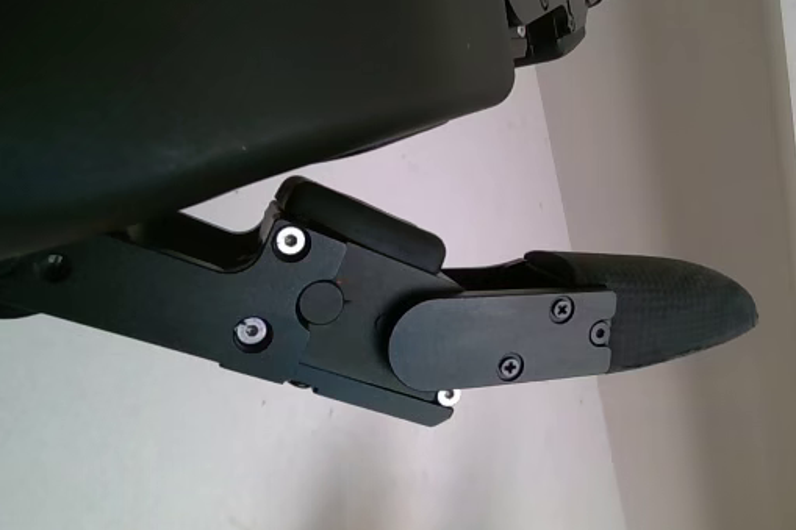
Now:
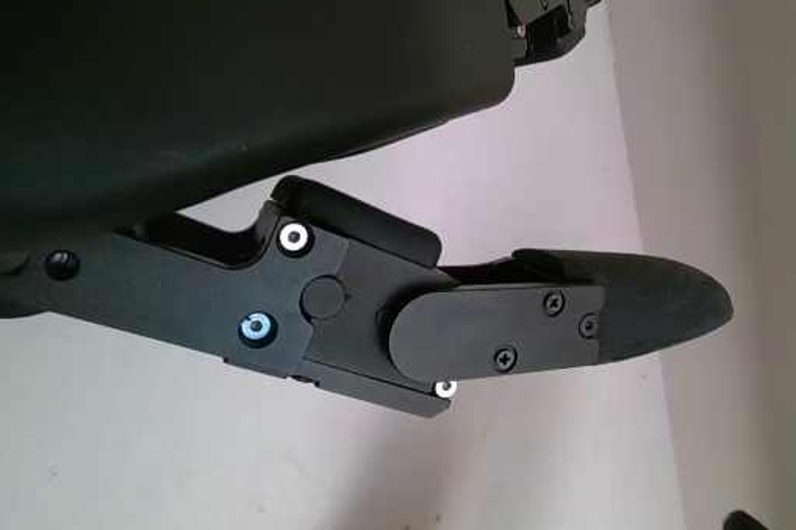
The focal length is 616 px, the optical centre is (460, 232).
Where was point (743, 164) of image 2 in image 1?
[668, 193]
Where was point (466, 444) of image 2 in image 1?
[411, 486]
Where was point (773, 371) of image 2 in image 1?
[704, 386]
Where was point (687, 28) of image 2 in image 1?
[610, 67]
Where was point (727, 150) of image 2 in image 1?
[653, 180]
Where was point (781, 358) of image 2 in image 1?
[711, 374]
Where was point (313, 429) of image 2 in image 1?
[257, 490]
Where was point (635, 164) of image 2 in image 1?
[568, 195]
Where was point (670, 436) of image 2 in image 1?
[612, 453]
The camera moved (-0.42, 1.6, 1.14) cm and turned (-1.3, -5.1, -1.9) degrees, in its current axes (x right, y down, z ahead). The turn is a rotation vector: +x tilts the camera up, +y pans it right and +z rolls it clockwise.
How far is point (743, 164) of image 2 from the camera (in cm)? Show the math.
Same point in image 1: (668, 193)
Lens distortion: small
Without the rotation = (668, 193) rotated by (1.3, 5.1, 1.9) degrees = (733, 185)
Parallax in y = 185 − 164 = 21 px
Pixels from centre = 185 − 232 = -47 px
Depth = (focal length × move down − pixels from centre × move ahead) ÷ parallax = (616 × 1.6 − (-47) × 1.14) ÷ 21 = (985.6 − (-53.58)) ÷ 21 = 1039.18 ÷ 21 = 49.5 cm
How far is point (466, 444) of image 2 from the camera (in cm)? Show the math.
Same point in image 1: (411, 486)
Lens distortion: small
Without the rotation = (411, 486) rotated by (1.3, 5.1, 1.9) degrees = (458, 468)
Parallax in y = 468 − 444 = 24 px
Pixels from centre = 468 − 232 = 236 px
Depth = (focal length × move down − pixels from centre × move ahead) ÷ parallax = (616 × 1.6 − 236 × 1.14) ÷ 24 = (985.6 − 269.04) ÷ 24 = 716.56 ÷ 24 = 29.9 cm
